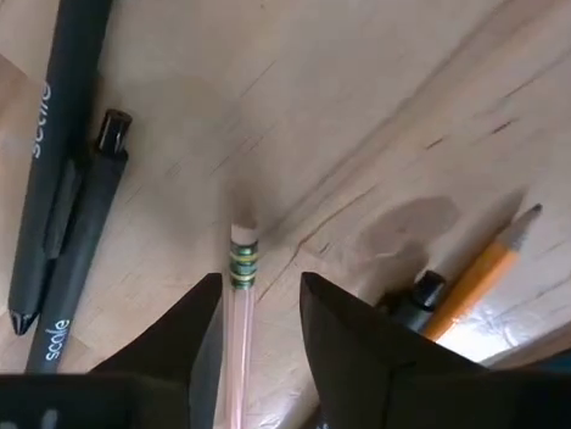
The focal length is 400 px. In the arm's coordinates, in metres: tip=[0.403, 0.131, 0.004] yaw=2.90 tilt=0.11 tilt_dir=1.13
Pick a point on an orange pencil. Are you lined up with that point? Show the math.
Orange pencil: at (493, 263)
Where the gripper would land: (265, 268)
Offset right in the picture: about 0.064 m
Offset up in the picture: about 0.005 m
Picture right, in the arm's axes = (cos(yaw), sin(yaw)) = (cos(2.90), sin(2.90)) = (-0.971, 0.239)
Picture up, in the arm's axes = (-sin(yaw), cos(yaw)) = (-0.239, -0.971)
Move = offset right * picture right + offset up * picture up = 0.064 * (-0.971, 0.239) + 0.005 * (-0.239, -0.971) = (-0.063, 0.010) m
Goal = tip + move = (0.403, 0.131) + (-0.063, 0.010) = (0.340, 0.141) m
Distance to move = sqrt((-0.063)^2 + 0.010^2) = 0.064 m
Lined up (within 0.02 m)? 0.064 >= 0.02, so no
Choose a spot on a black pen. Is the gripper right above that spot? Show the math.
Black pen: at (55, 177)
Where the gripper would land: (265, 268)
Offset right in the picture: about -0.052 m
Offset up in the picture: about 0.032 m
Picture right, in the arm's axes = (cos(yaw), sin(yaw)) = (cos(2.90), sin(2.90)) = (-0.971, 0.239)
Picture up, in the arm's axes = (-sin(yaw), cos(yaw)) = (-0.239, -0.971)
Move = offset right * picture right + offset up * picture up = -0.052 * (-0.971, 0.239) + 0.032 * (-0.239, -0.971) = (0.043, -0.043) m
Goal = tip + move = (0.403, 0.131) + (0.043, -0.043) = (0.446, 0.088) m
Distance to move = sqrt(0.043^2 + (-0.043)^2) = 0.061 m
Lined up (within 0.02 m)? 0.061 >= 0.02, so no
